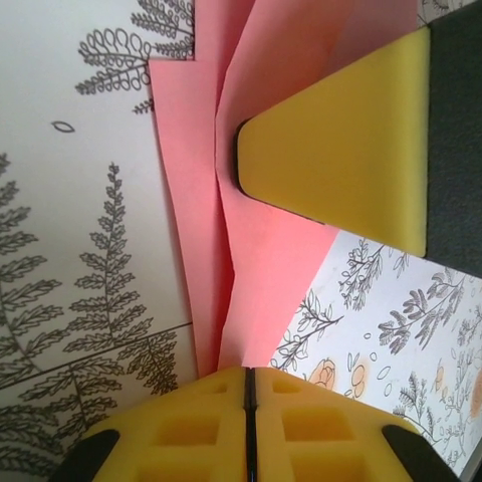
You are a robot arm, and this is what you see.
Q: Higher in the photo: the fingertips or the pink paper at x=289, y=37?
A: The pink paper at x=289, y=37.
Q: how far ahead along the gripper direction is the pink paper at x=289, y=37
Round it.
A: 4cm.
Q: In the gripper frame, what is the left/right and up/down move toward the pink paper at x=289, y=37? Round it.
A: 1cm to the right; 8cm up.
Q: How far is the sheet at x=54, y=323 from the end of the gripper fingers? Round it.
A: 5cm.
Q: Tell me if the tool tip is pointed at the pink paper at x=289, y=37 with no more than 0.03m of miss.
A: No.
